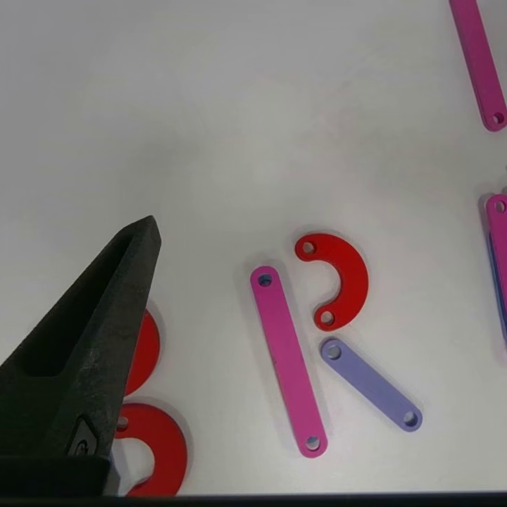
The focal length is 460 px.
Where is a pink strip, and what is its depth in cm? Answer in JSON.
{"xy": [294, 382], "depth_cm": 30.4}
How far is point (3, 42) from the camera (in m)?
0.317
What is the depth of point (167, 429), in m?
0.295
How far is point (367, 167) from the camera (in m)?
0.335
